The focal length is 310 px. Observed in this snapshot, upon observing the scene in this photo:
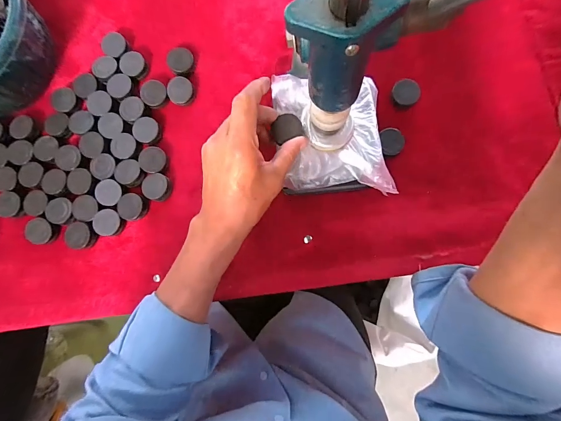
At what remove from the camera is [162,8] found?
16.27 inches

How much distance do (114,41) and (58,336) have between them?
74.8 cm

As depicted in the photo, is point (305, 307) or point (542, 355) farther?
point (305, 307)

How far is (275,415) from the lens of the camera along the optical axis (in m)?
0.35

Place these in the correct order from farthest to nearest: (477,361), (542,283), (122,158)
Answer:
(122,158) → (477,361) → (542,283)

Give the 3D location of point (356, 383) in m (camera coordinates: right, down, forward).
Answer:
(0.115, 0.264, 0.465)

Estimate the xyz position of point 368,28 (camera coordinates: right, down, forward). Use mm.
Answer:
(49, -101, 170)

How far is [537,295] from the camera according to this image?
16.9 cm

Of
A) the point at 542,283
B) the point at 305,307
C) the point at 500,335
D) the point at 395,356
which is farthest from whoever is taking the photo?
the point at 395,356

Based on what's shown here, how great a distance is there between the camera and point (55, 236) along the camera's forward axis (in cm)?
37.6

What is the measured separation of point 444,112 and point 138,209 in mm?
379

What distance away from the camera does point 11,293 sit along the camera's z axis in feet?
1.25

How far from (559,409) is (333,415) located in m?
0.22

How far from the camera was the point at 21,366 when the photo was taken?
0.53 meters

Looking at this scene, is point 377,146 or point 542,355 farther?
point 377,146

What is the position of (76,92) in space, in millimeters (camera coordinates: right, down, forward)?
(-263, -152, 393)

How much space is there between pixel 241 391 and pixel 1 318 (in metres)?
0.31

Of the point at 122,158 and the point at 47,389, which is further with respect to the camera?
the point at 47,389

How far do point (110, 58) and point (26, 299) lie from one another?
32.2cm

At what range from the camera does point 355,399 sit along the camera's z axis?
17.64 inches

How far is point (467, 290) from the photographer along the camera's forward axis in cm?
22.1

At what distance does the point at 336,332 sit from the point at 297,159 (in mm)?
324

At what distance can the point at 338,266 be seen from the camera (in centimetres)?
36.1
